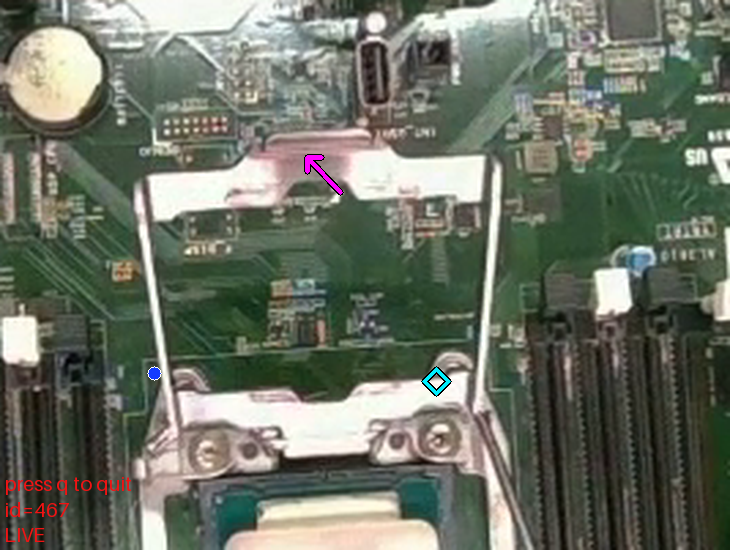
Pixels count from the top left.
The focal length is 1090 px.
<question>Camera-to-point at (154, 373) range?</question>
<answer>221 millimetres.</answer>
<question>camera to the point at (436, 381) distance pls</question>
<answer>225 millimetres.</answer>
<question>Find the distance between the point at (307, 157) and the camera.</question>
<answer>222 millimetres.</answer>
